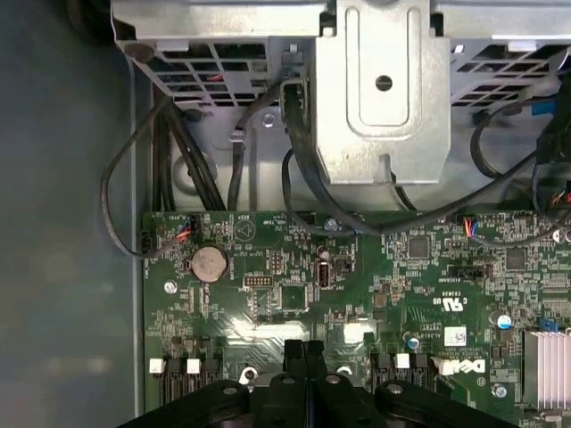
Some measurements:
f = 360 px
(1) Give me the range from the camera to the green circuit board @ [293, 304]. (in mm) No need to be exact. Return JSON.
Solution: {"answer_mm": 208}
(2) open gripper how much for the round silver coin battery @ [211, 264], in mm? No need to be exact. Return JSON.
Solution: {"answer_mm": 21}
(3) Please report the distance between the lens and the folded silver sheet-metal bracket @ [384, 89]. (in mm) No need to be exact. Return JSON.
Solution: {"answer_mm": 126}
